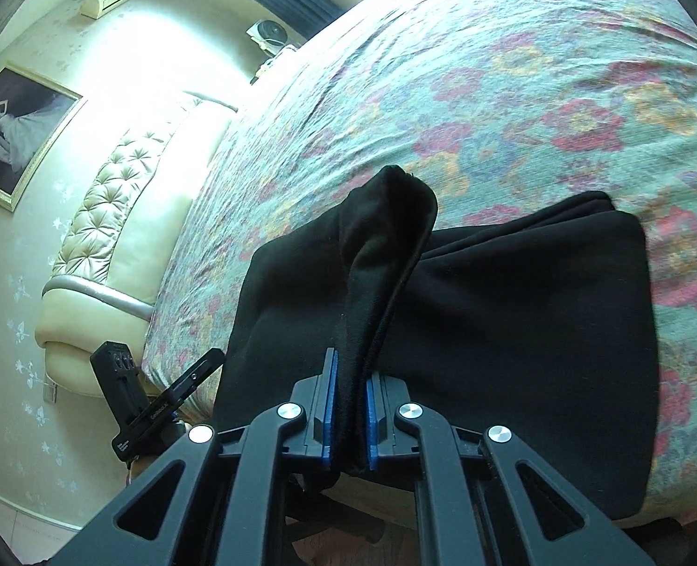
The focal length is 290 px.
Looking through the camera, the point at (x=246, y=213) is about 0.61 meters away.
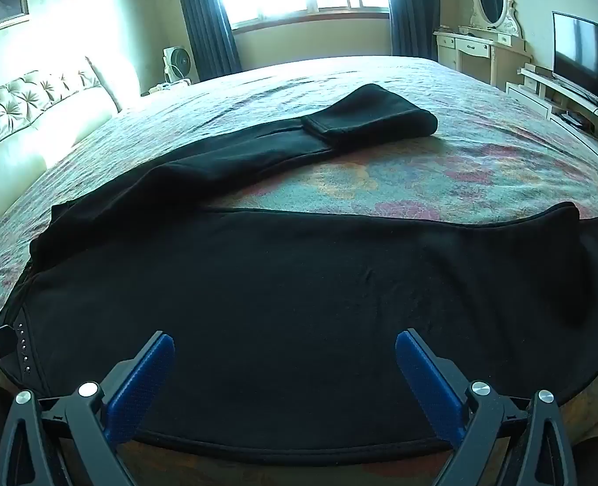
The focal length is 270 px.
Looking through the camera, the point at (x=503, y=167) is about 0.28 meters away.
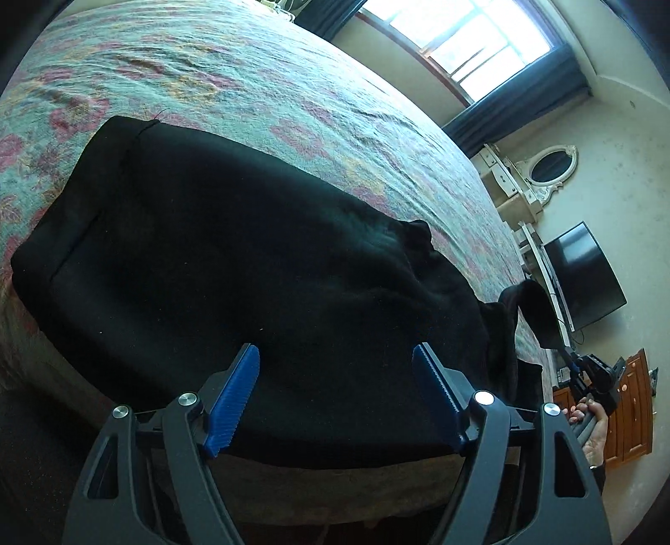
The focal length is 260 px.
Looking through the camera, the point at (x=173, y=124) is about 0.16 meters away.
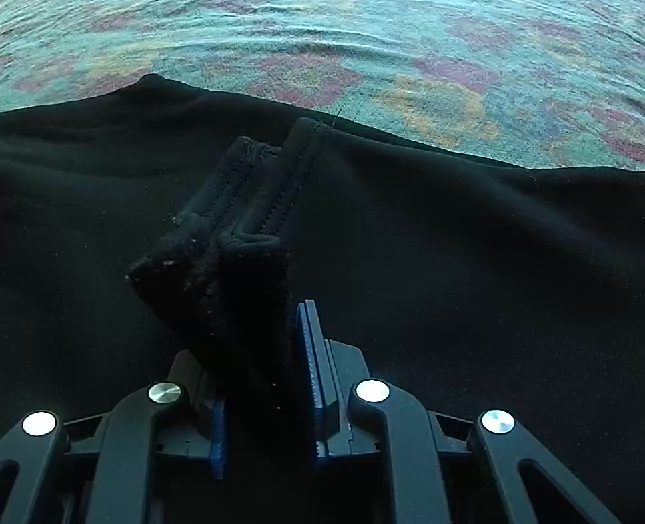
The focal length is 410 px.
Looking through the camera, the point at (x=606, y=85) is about 0.28 meters away.
